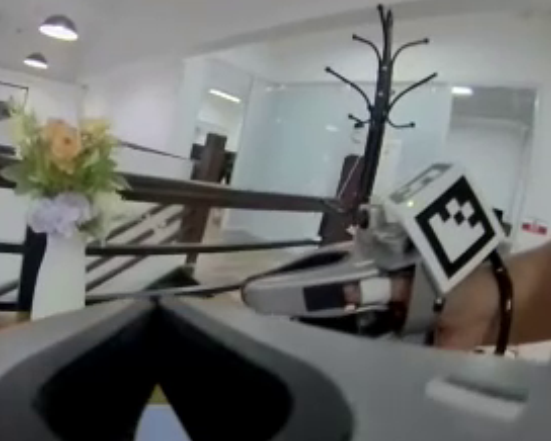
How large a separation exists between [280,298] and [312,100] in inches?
173.19

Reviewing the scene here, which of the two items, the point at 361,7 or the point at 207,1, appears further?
the point at 207,1

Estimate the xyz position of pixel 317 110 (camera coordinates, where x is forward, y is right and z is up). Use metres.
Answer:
(4.225, 0.631, 1.482)

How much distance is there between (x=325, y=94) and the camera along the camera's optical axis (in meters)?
4.146

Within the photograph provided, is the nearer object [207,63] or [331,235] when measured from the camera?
[331,235]

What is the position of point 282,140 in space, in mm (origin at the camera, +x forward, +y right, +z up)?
(4553, 139, 1161)

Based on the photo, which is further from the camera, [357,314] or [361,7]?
[361,7]

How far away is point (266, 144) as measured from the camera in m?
4.662

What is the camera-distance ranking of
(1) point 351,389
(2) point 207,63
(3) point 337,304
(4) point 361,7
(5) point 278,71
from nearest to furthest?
1. (1) point 351,389
2. (3) point 337,304
3. (4) point 361,7
4. (2) point 207,63
5. (5) point 278,71

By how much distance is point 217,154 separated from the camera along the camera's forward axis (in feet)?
8.949

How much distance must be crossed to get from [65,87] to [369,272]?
648.6cm

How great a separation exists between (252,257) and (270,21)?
2683mm

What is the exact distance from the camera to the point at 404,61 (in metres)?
3.398

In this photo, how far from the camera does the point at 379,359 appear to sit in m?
0.074

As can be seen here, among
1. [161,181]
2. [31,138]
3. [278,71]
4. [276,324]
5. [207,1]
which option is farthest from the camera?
[278,71]

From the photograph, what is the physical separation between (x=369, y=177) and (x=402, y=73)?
3040 mm

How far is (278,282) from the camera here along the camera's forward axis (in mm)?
250

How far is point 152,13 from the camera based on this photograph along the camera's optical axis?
314.2 cm

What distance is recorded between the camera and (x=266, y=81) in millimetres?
4461

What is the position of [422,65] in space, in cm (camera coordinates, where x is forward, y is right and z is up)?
(330.4, 177.0, 160.8)

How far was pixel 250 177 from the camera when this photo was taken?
15.040 feet

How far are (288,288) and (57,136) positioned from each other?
332mm

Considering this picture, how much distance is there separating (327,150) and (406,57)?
1493 millimetres
